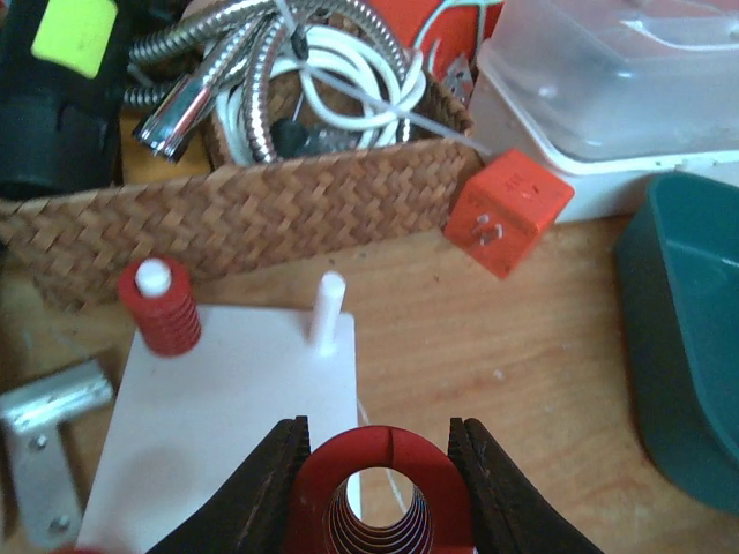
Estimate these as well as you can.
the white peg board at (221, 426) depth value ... 22.2 centimetres
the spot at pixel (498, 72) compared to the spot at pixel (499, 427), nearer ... The spot at pixel (499, 427)
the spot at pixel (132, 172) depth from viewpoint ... 25.5 centimetres
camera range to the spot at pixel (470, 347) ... 29.4 centimetres
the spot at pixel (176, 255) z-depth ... 24.7 centimetres
